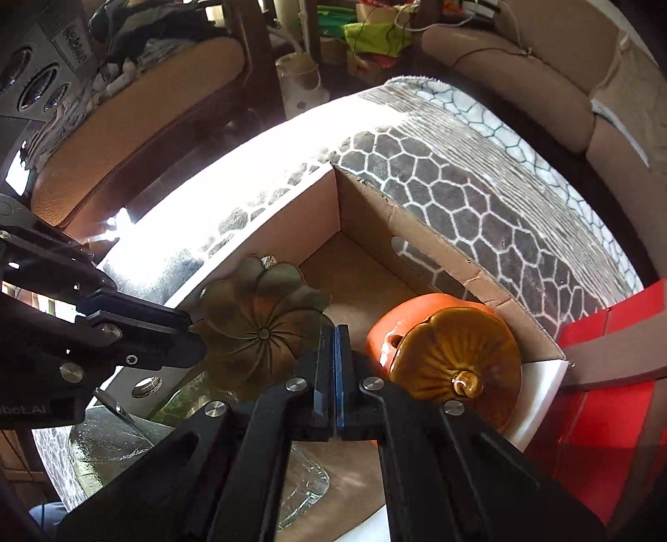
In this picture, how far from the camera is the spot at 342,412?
roughly 71mm

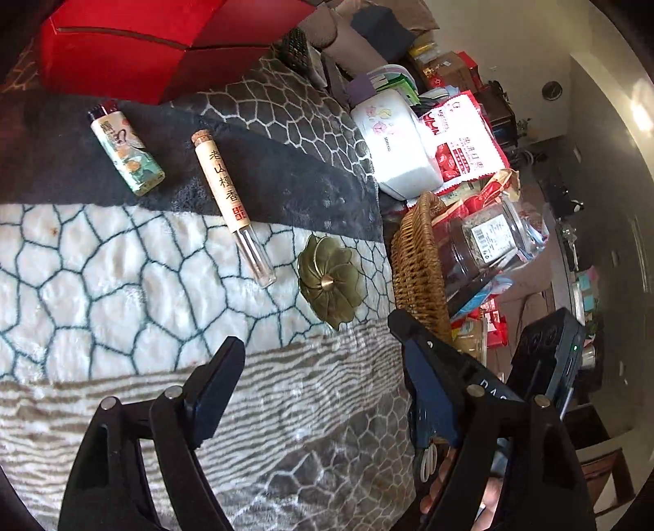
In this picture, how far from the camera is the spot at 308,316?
roughly 202mm

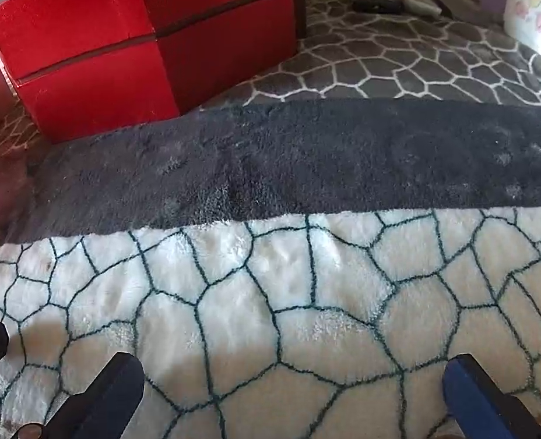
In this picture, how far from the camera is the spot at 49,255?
roughly 156mm

